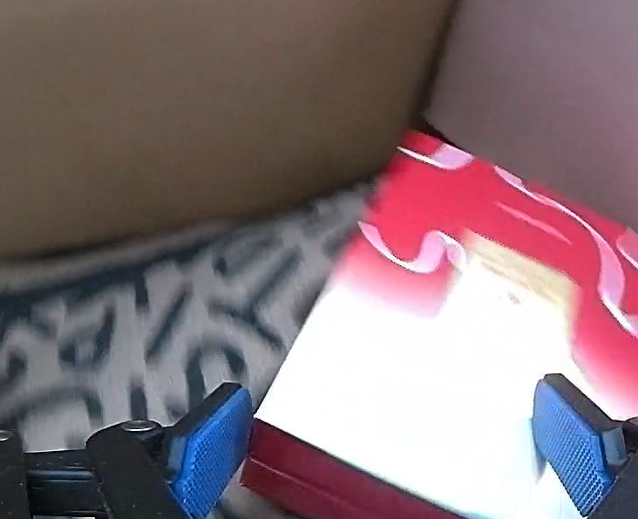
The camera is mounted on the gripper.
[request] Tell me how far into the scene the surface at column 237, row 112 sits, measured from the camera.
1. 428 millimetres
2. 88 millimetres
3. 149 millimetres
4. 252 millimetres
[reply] 4
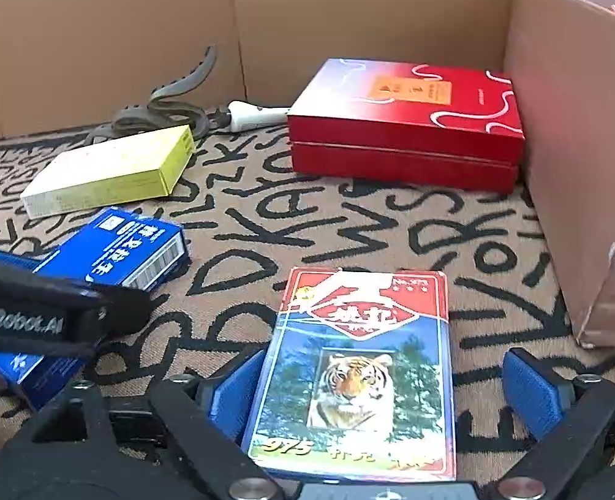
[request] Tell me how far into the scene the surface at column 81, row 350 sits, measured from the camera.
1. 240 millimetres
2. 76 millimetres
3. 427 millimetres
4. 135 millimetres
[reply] 4
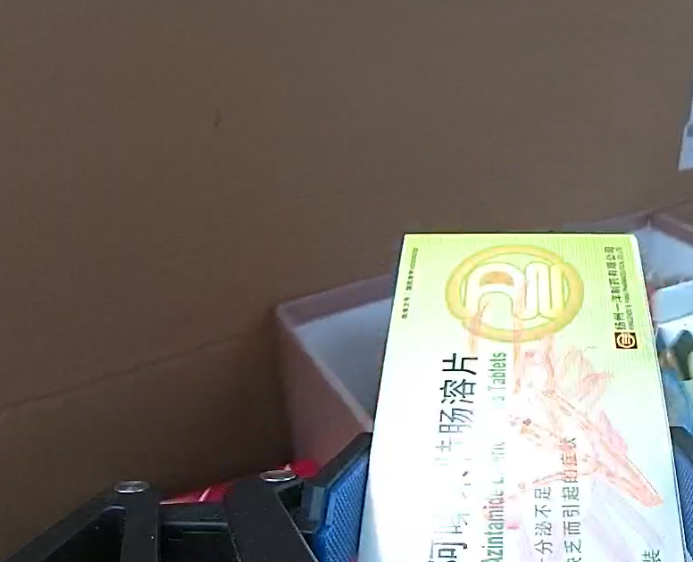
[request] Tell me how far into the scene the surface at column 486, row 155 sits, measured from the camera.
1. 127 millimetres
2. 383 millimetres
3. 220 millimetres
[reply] 2
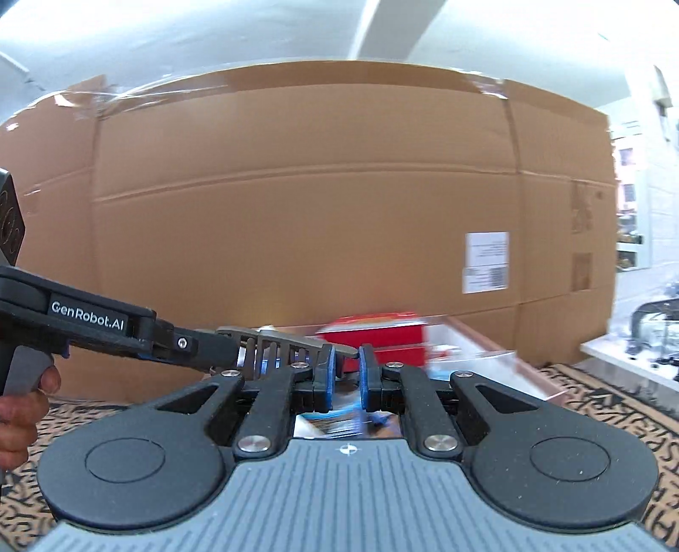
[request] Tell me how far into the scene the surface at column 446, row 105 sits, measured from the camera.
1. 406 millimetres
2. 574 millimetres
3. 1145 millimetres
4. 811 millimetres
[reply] 1
